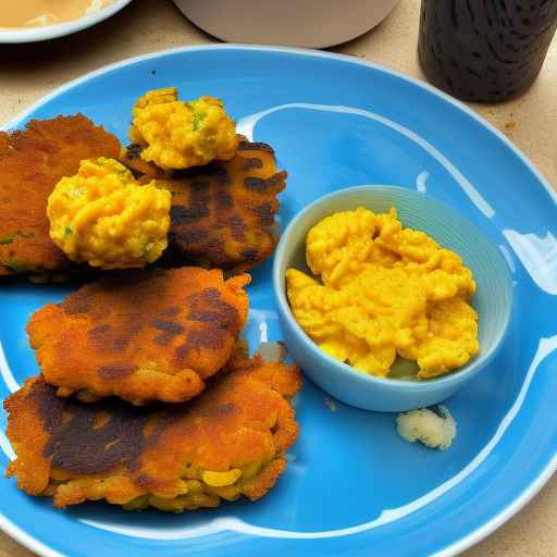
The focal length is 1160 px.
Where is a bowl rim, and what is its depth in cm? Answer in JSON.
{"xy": [354, 371], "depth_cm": 40.7}
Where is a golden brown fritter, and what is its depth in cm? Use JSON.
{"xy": [157, 443], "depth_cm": 39.1}
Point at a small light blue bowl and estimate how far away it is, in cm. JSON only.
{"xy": [443, 234], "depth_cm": 45.2}
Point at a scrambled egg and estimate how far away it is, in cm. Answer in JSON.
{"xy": [384, 295], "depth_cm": 41.8}
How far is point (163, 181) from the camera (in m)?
0.458
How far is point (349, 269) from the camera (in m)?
0.428
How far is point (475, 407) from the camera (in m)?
0.432
